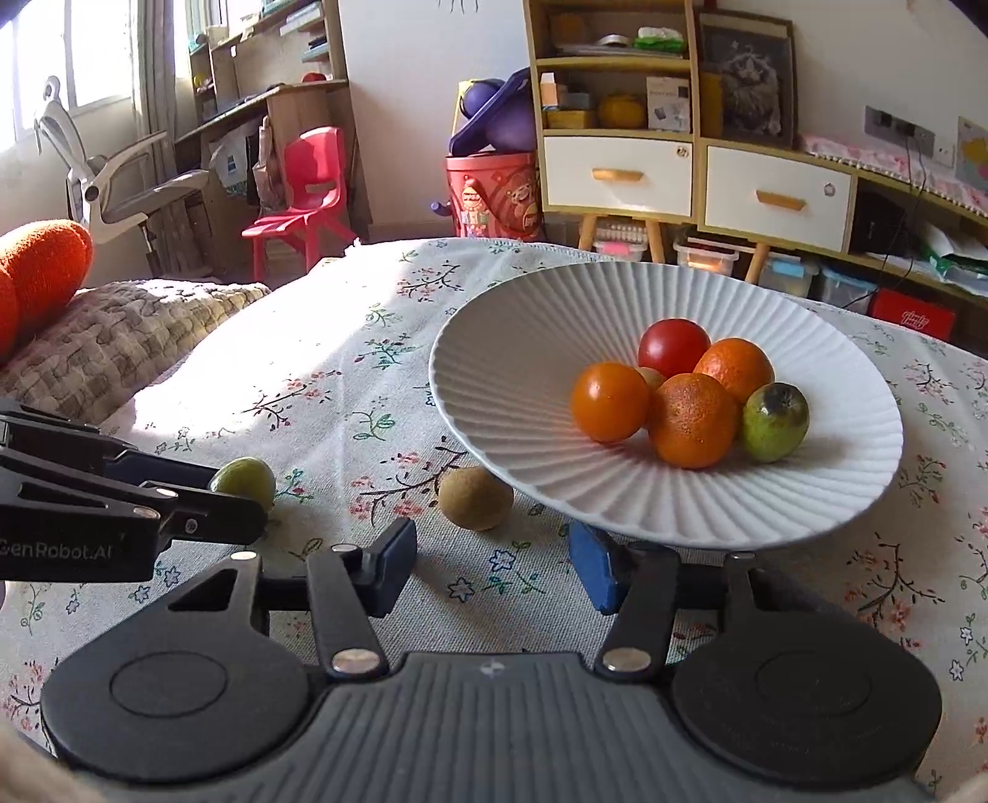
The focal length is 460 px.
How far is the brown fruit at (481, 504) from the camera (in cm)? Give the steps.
Real span ~ 2.7 cm
Opposite edges: (443, 477), (504, 521)
Span in the image = sqrt((504 - 443)**2 + (521 - 477)**2) = 75 px
Distance = focal length * real span / span in the image = 460 * 2.7 / 75 = 16.6 cm
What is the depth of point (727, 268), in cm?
100.8
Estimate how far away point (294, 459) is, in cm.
20.7
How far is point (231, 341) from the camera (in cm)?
31.1
